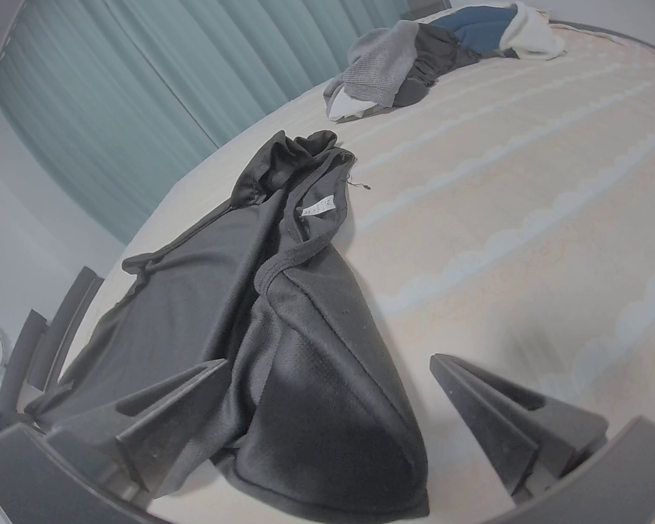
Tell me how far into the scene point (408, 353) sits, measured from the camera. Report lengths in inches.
4.0 in
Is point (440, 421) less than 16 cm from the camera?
yes
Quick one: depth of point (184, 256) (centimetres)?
29.3 cm
